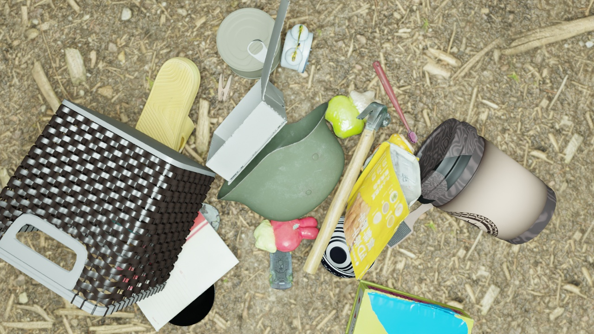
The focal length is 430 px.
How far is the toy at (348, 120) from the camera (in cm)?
87.7
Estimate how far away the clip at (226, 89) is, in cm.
90.1
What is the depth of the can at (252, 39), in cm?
87.5
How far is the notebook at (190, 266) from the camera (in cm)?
84.4
